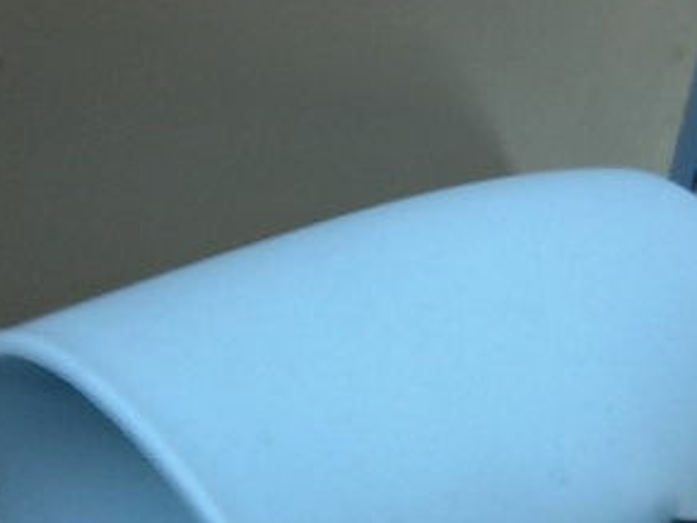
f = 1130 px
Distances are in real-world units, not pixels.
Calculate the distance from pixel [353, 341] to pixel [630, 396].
~0.041m.

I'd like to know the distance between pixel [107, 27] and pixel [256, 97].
~0.026m.

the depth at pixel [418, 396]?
~0.132m.

